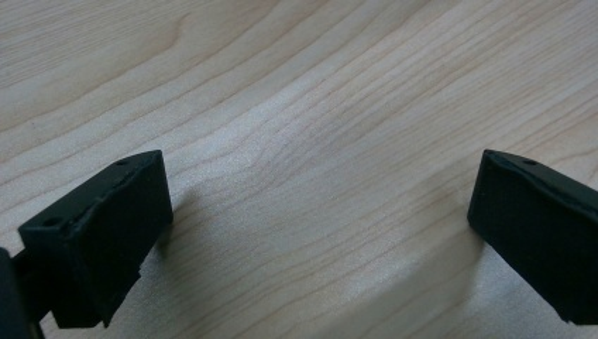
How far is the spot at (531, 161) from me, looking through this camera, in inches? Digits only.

3.0

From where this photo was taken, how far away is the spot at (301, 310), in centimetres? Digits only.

8.5

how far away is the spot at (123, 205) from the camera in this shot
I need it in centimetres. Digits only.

6.6

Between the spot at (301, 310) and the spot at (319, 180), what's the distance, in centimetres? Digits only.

3.9

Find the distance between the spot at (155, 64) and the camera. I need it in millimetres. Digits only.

117

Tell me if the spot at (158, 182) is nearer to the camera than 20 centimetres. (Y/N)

Y

